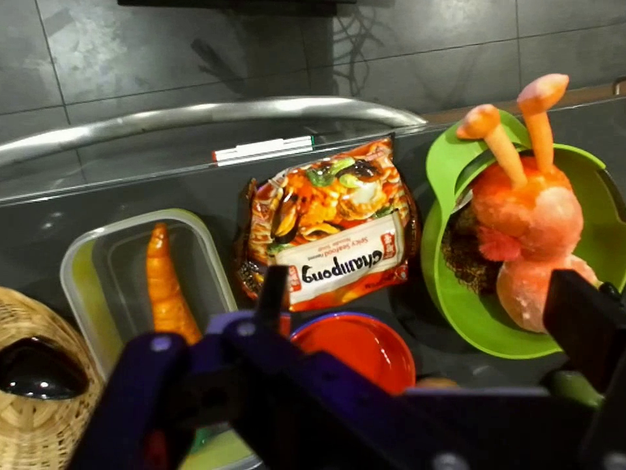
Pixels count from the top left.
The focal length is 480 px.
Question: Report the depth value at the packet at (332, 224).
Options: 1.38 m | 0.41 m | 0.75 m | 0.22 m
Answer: 0.41 m

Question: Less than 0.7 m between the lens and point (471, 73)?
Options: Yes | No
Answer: No

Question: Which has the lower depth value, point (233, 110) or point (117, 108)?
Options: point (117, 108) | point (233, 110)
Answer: point (233, 110)

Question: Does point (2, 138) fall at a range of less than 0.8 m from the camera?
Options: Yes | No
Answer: No

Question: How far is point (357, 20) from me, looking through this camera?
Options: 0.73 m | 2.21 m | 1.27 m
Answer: 1.27 m

